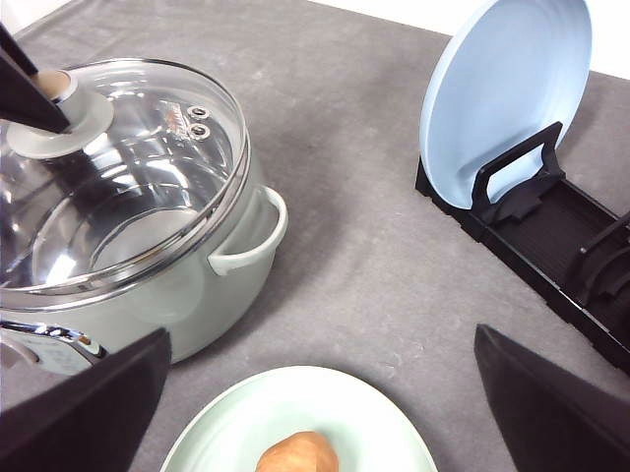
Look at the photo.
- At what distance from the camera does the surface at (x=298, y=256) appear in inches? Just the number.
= 17.5
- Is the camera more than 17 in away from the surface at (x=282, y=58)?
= Yes.
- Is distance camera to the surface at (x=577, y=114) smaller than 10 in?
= No.
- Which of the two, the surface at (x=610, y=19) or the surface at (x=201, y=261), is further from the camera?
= surface at (x=610, y=19)
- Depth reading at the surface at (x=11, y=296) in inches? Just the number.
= 11.3
